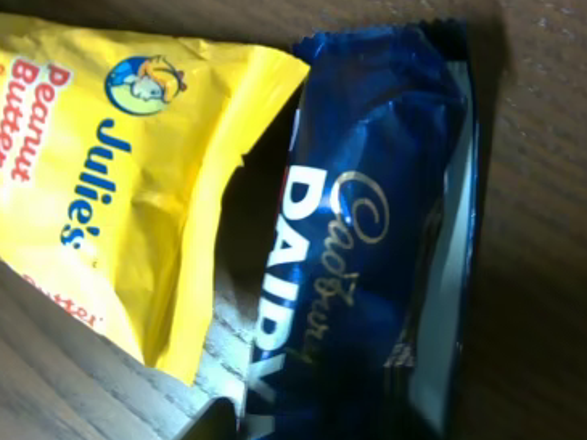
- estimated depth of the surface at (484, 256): 10.0 cm.
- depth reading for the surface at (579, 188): 9.5 cm.
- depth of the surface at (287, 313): 7.6 cm.
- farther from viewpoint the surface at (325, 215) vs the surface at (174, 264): The surface at (174, 264).
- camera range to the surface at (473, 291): 10.0 cm.
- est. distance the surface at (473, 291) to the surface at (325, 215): 4.1 cm.
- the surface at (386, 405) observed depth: 8.0 cm.
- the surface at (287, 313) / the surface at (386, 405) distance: 2.2 cm.
